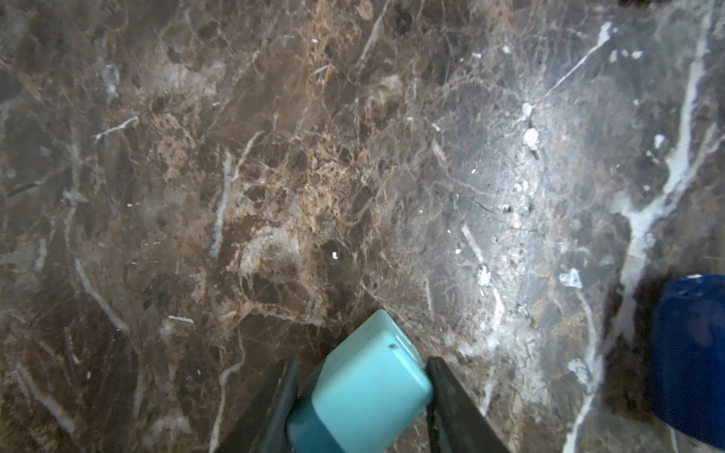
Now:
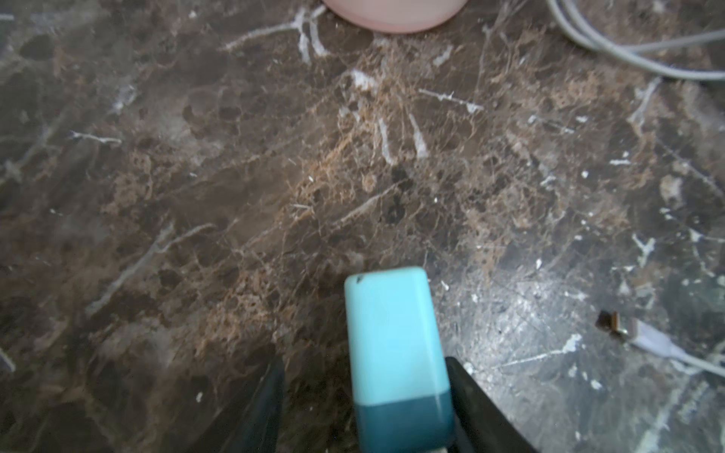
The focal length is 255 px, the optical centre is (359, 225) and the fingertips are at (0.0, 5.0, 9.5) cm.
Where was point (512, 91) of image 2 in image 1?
out of view
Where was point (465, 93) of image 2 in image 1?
out of view
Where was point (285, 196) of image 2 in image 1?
[302, 69]
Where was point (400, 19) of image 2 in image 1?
out of view
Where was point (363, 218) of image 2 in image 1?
[378, 44]
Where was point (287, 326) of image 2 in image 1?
[368, 167]
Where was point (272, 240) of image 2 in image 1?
[315, 112]
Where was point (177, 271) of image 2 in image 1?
[258, 184]
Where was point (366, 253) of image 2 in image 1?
[398, 71]
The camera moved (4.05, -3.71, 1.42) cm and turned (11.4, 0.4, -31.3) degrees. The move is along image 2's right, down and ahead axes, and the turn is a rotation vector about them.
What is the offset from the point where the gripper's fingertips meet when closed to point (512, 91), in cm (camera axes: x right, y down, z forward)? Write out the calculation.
Match in image 1: out of view, so can't triangulate
Depth ≈ 13.5 cm
Right of the camera ≈ 8.1 cm
Down from the camera ≈ -6.7 cm
From the fingertips = (right, down, depth) − fingertips = (8.1, -6.7, 13.5) − (0.0, 5.0, 9.5) = (8.1, -11.7, 4.0) cm
Between the fingers? no
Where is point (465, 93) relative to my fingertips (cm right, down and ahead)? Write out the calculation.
Match in image 1: out of view, so can't triangulate
Depth ≈ 13.4 cm
Right of the camera ≈ 5.6 cm
Down from the camera ≈ -6.5 cm
From the fingertips = (right, down, depth) − fingertips = (5.6, -6.5, 13.4) − (0.0, 5.0, 9.5) = (5.6, -11.5, 3.9) cm
Between the fingers? no
